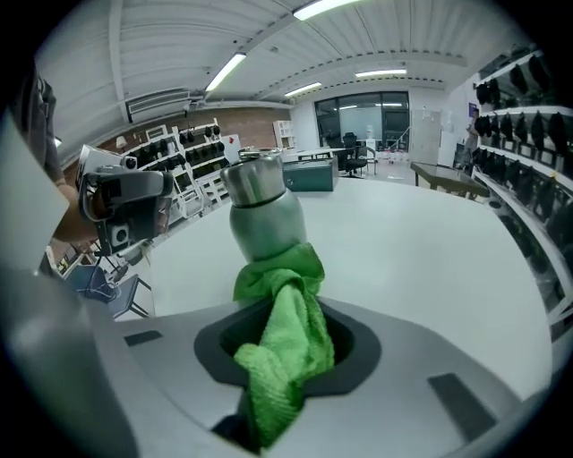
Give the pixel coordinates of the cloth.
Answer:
[282,331]

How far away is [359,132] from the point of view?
3.869 meters

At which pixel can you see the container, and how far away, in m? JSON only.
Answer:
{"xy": [262, 215], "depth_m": 0.103}

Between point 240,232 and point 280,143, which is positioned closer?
point 240,232

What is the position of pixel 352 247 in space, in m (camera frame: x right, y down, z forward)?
(0.089, 0.027, 0.185)

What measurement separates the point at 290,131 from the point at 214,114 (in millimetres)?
2982

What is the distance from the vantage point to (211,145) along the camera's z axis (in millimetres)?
2591

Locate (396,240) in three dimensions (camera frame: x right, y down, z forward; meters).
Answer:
(0.161, 0.017, 0.177)

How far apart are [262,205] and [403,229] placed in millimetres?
232

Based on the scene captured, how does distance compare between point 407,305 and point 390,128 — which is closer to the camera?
point 407,305

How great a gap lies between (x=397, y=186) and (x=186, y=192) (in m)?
3.328

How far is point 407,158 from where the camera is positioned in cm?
310.4

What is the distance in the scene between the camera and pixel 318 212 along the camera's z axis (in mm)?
284

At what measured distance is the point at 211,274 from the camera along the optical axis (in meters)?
0.184

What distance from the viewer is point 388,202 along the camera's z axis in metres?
0.269

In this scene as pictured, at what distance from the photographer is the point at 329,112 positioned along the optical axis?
13.306 feet

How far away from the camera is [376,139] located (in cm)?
365.5

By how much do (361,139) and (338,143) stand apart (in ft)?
9.541

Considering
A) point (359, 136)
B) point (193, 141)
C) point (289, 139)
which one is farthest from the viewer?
point (289, 139)
